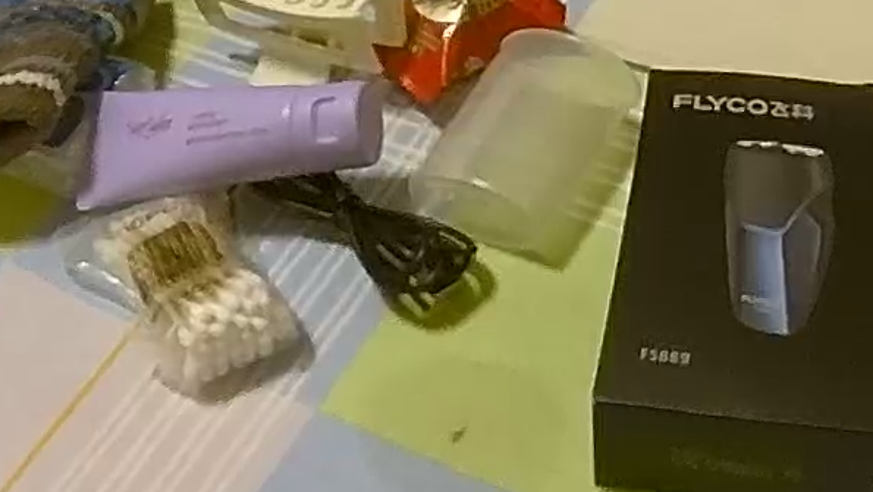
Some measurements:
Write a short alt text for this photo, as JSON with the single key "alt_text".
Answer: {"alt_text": "A black FLYCO box beside a tube, cotton swabs, a coiled cable and other small items"}
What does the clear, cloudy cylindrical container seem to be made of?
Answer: Translucent plastic
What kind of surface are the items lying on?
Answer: They are lying on a patterned surface with green, blue and pale patches and white stripes.
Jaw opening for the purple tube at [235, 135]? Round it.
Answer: roughly 3 centimetres
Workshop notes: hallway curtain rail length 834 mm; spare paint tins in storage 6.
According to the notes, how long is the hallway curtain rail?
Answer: 834 mm
